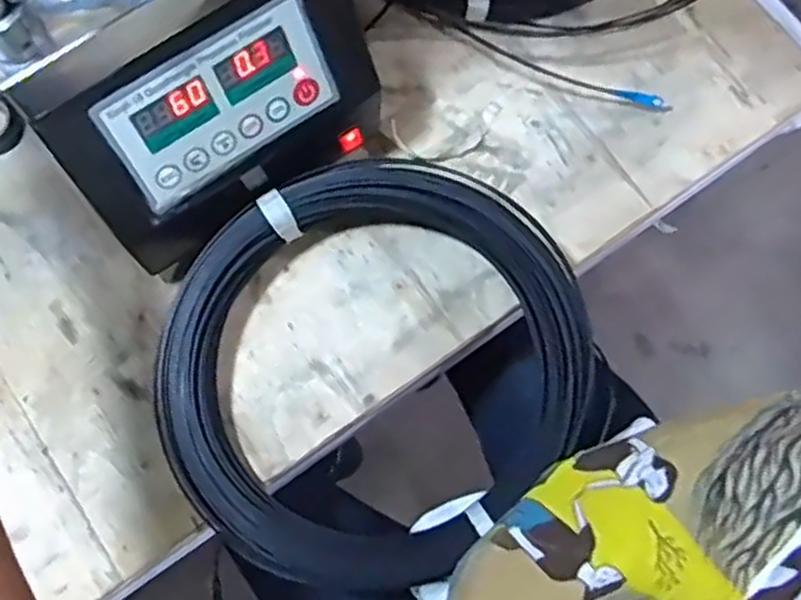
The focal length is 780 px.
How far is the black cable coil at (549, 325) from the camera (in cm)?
59.0
